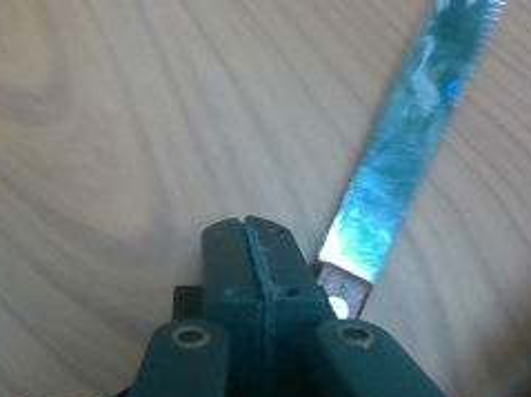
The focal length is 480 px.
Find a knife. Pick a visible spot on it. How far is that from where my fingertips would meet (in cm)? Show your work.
Where the fingertips would meet: at (235, 258), depth: about 11.2 cm
Knife: at (405, 131), depth: about 11.8 cm
Ahead = object depth - fingertip depth = 11.8 - 11.2 = 0.6 cm
Right of the fingertips: about 4.2 cm
Down from the fingertips: about -3.1 cm
Straight-line distance = sqrt(ahead^2 + right^2 + down^2) = sqrt(0.6^2 + 4.2^2 + (-3.1)^2) = 5.3 cm
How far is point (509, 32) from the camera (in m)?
0.122
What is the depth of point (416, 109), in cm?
11.9
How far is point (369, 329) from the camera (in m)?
0.070
